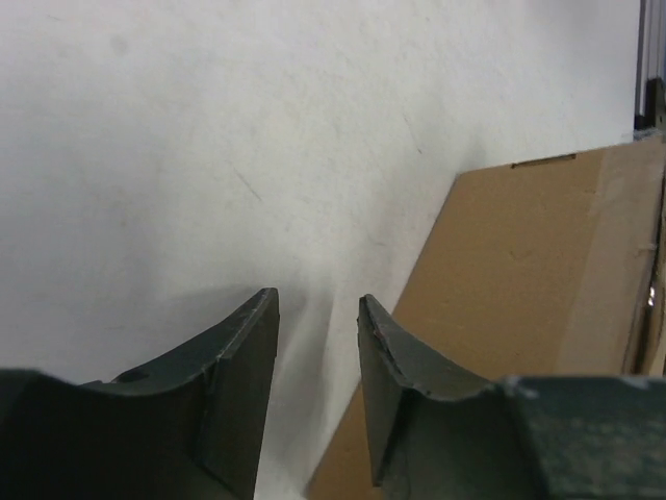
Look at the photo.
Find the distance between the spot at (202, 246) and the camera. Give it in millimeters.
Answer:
144
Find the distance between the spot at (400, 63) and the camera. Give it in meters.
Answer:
0.208
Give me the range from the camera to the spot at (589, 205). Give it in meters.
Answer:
0.171
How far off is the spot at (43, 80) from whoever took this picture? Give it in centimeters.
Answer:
11.8
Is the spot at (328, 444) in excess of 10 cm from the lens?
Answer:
yes
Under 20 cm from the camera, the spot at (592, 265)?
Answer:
yes
